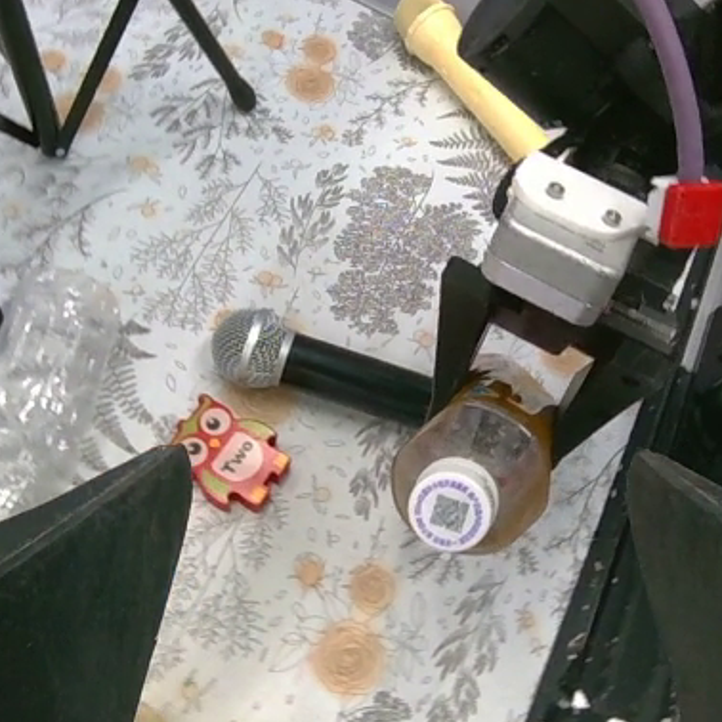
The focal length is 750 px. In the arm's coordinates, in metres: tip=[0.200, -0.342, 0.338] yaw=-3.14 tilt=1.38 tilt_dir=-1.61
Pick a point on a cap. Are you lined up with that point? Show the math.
Cap: pixel (455, 507)
Going straight down, the gripper lands at: (301, 670)
Gap right in the picture ≈ 0.035 m
Gap up in the picture ≈ 0.029 m
Picture right, in the arm's axes = (cos(yaw), sin(yaw)) = (cos(-3.14), sin(-3.14)) = (-1.000, -0.002)
Picture up, in the arm's axes = (-sin(yaw), cos(yaw)) = (0.002, -1.000)
Move = gap right × picture right + gap up × picture up = 0.035 × (-1.000, -0.002) + 0.029 × (0.002, -1.000) = (-0.035, -0.029) m
New position = tip + move = (0.200, -0.342) + (-0.035, -0.029) = (0.165, -0.371) m
Length of the move = √((-0.035)² + (-0.029)²) = 0.045 m
Lined up (within 0.02 m)? 0.045 ≥ 0.02, so no
